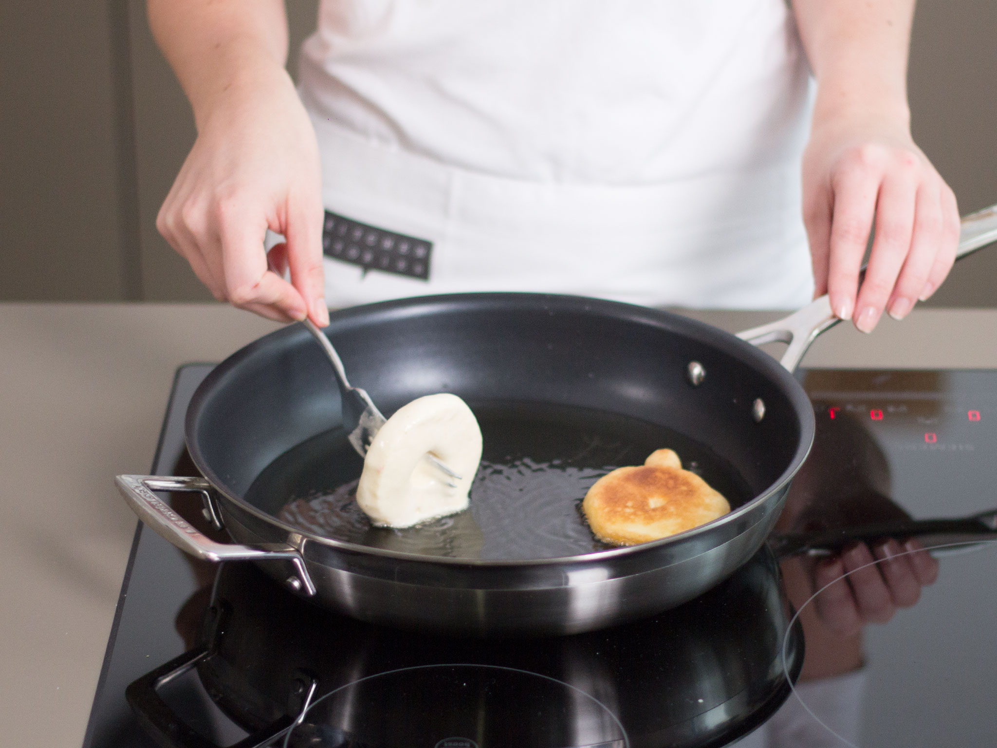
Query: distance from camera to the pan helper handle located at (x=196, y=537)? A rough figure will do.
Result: 58 centimeters
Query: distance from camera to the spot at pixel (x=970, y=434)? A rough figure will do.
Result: 79 centimeters
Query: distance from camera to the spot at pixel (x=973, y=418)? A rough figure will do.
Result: 81 centimeters
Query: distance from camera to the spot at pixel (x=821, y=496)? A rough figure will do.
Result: 73 centimeters
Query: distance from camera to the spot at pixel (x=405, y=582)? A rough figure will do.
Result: 58 centimeters
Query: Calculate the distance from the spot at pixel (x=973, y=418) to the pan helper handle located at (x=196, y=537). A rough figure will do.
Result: 46 centimeters
